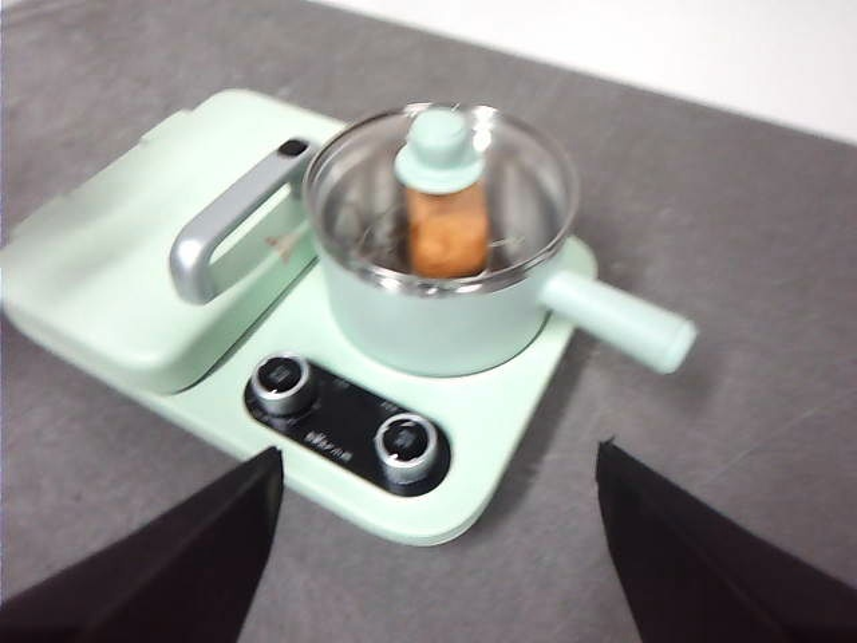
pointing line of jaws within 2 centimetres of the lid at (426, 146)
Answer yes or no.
No
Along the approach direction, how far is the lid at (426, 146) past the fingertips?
Approximately 23 centimetres
